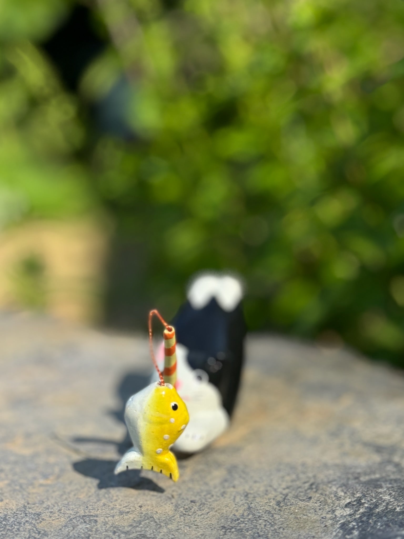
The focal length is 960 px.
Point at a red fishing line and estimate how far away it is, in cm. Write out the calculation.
Pixel: (151, 340)
Edges: (155, 309), (160, 385)
Size in the image = √((160 − 155)² + (385 − 309)²) = 76 px
Real size ≈ 3.0 cm
Depth = focal length × real size ÷ size in the image = 960 × 3.0 ÷ 76 = 37.9 cm
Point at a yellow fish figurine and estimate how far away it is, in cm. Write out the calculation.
Pixel: (154, 429)
Edges: (147, 469), (162, 383)
Size in the image = √((162 − 147)² + (469 − 383)²) = 87 px
Real size ≈ 3.4 cm
Depth = focal length × real size ÷ size in the image = 960 × 3.4 ÷ 87 = 37.5 cm
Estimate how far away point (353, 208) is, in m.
0.546
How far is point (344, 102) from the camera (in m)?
0.545
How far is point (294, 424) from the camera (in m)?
0.456
